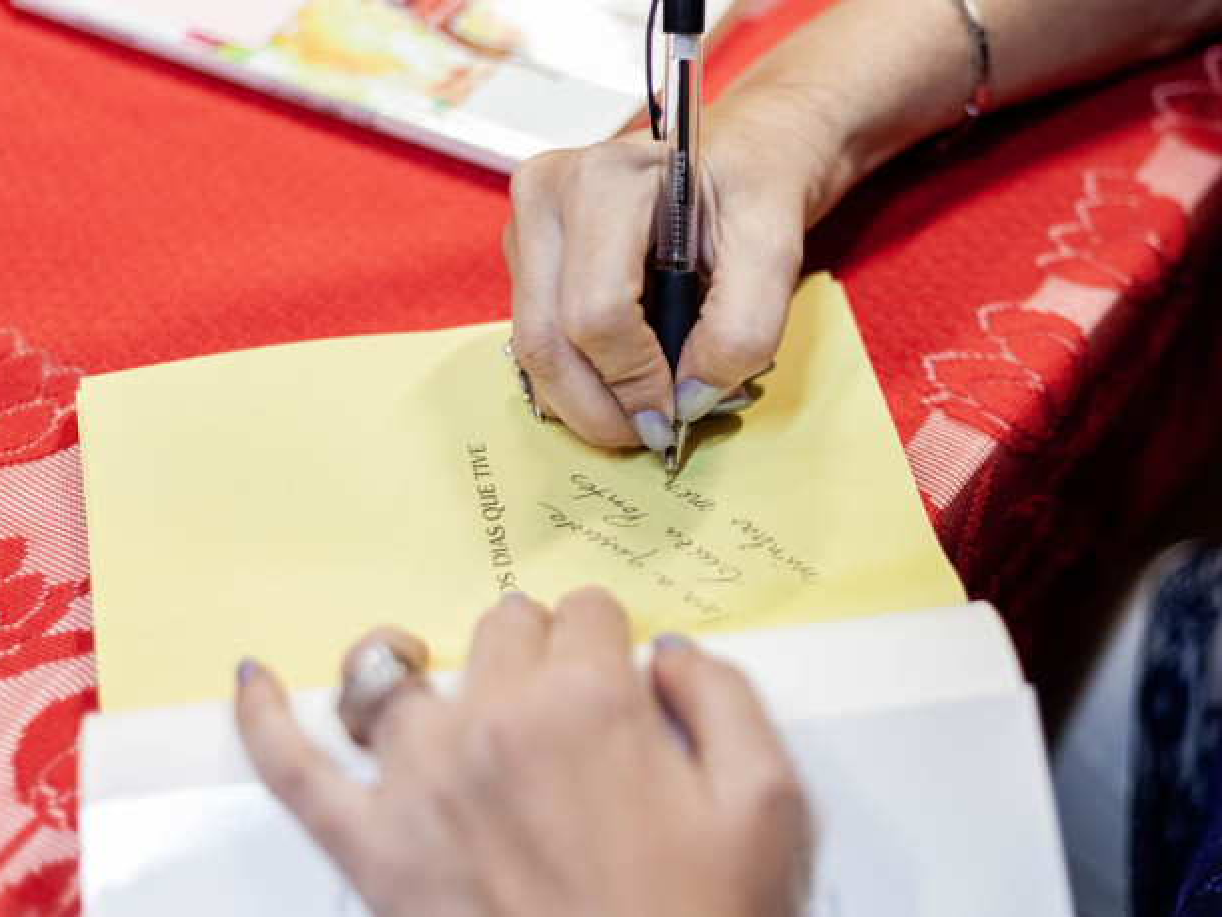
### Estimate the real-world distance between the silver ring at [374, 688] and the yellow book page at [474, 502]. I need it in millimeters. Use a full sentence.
In the real scene, the silver ring at [374, 688] and the yellow book page at [474, 502] are separated by 80 millimeters, point to point.

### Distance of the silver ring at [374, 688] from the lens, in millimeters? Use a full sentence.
From the viewpoint of this photo, the silver ring at [374, 688] is 384 millimeters away.

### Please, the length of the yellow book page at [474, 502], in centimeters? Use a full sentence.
In real life, the yellow book page at [474, 502] is about 21.7 centimeters long.

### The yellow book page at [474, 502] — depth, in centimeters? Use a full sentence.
The yellow book page at [474, 502] lies at roughly 45.1 centimeters from the camera.

